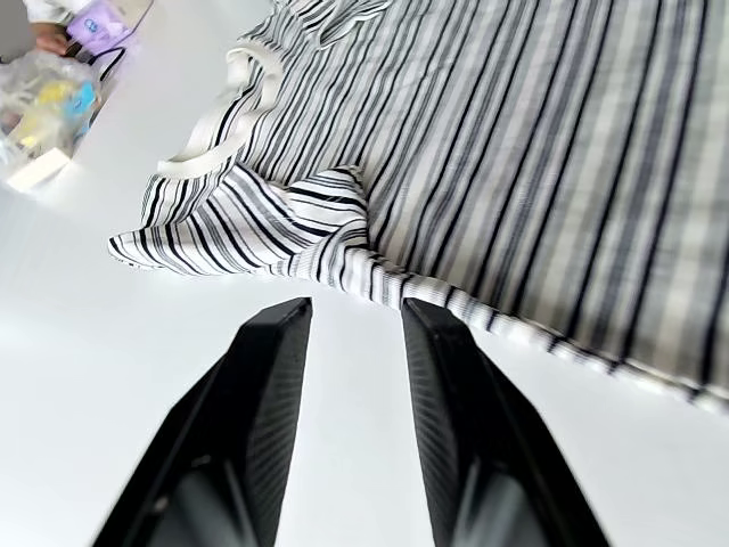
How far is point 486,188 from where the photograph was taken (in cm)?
15.9

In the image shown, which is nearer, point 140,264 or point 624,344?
point 624,344

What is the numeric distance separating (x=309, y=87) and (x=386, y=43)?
6.5 cm

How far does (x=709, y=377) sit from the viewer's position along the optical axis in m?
0.10

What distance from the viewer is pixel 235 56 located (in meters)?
0.33

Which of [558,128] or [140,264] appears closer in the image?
[558,128]

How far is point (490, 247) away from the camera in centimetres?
14.8

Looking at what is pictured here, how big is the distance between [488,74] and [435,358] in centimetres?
18.5

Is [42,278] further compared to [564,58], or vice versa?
[42,278]

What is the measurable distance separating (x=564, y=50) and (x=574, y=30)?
0.048 ft

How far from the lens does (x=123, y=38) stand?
638 mm

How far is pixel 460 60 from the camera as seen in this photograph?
20.0cm

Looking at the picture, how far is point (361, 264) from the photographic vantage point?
0.525ft

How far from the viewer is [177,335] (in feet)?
0.72

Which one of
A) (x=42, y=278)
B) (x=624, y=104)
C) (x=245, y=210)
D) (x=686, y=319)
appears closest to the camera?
(x=686, y=319)

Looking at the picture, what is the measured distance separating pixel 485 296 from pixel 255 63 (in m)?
0.31

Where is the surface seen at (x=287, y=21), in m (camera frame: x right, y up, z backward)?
(-0.073, 0.253, -0.320)

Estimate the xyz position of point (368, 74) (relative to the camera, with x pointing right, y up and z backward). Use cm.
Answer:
(0.1, 15.1, -23.8)

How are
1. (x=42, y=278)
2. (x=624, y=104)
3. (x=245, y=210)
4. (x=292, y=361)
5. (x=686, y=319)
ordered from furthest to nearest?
1. (x=42, y=278)
2. (x=245, y=210)
3. (x=624, y=104)
4. (x=686, y=319)
5. (x=292, y=361)

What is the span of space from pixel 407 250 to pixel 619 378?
0.09 m

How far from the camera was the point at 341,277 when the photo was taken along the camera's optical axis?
17.0 cm

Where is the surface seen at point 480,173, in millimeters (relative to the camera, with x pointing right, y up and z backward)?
(54, 57, -164)

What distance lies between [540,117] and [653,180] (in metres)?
0.06
